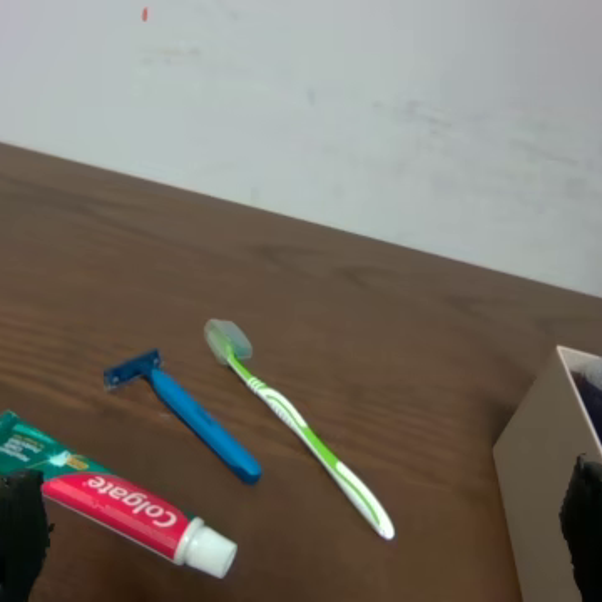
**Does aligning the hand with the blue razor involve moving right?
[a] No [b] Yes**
a

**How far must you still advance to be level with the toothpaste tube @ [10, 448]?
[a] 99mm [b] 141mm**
b

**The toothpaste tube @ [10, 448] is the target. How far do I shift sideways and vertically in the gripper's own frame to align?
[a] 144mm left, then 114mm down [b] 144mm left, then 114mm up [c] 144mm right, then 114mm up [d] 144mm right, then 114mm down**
a

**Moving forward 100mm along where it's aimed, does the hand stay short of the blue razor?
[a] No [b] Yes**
b

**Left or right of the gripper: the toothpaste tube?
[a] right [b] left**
b

